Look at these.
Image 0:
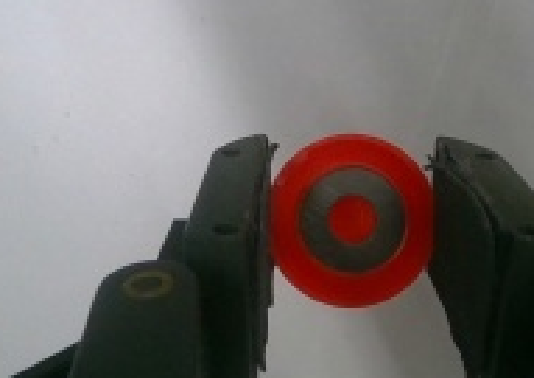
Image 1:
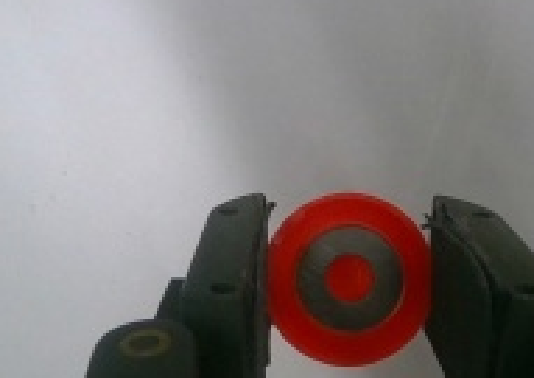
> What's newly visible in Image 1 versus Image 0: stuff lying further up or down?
Up.
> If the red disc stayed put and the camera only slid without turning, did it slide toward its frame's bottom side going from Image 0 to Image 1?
No.
